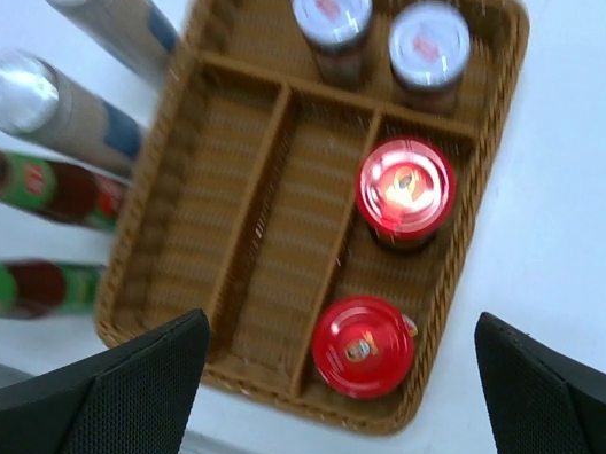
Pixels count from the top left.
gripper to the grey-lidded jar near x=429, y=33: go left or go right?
My answer: right.
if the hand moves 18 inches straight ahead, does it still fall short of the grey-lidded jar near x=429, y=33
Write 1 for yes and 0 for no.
0
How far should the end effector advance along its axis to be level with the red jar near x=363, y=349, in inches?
It's 2.5 inches.
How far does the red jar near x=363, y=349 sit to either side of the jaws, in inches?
It comes to 0.3 inches to the right.
